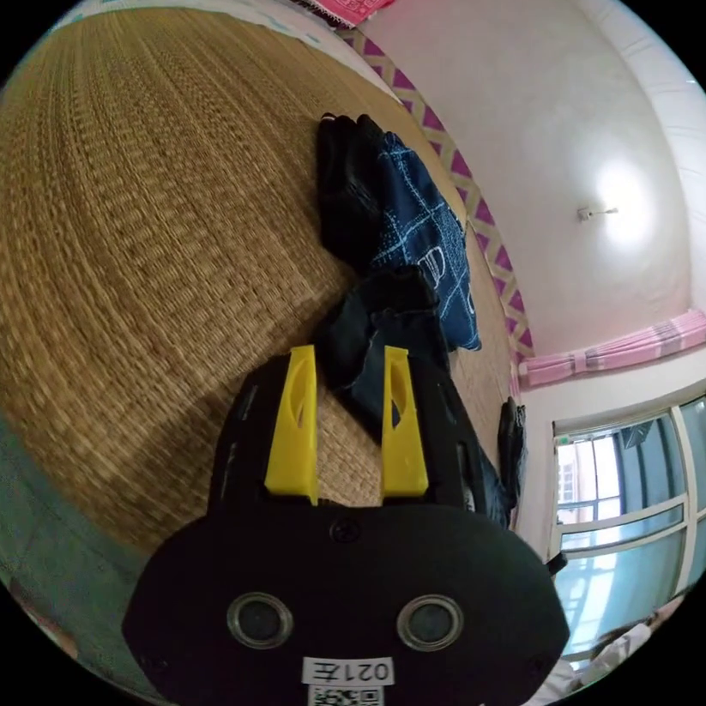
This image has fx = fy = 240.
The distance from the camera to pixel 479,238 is 68 in.
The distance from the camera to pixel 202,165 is 5 in.
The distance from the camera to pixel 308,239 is 9 in.
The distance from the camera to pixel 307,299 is 8 in.
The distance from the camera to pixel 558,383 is 70 in.
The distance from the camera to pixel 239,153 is 7 in.
